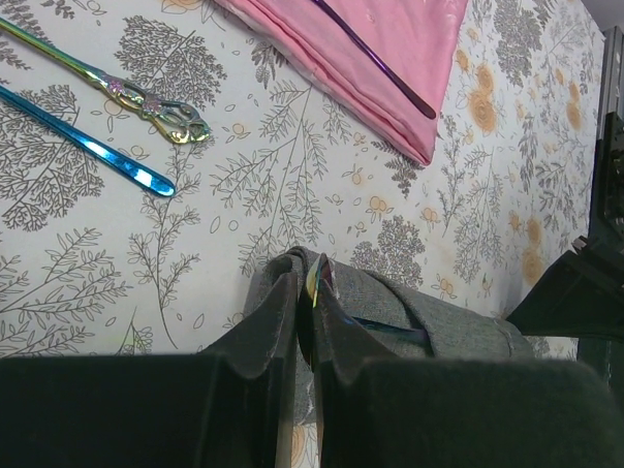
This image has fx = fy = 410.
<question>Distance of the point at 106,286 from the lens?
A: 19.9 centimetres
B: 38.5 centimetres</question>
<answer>A</answer>
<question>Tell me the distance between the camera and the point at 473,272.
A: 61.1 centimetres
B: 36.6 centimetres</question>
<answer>B</answer>
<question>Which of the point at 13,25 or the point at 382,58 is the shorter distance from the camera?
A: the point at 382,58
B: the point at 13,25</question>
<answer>B</answer>
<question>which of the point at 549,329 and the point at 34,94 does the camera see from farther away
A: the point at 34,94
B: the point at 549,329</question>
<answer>B</answer>
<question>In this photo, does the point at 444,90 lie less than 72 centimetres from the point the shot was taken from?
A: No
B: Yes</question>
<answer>B</answer>
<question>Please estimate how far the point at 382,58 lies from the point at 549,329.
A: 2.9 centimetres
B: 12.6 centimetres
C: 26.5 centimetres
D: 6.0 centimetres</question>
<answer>C</answer>
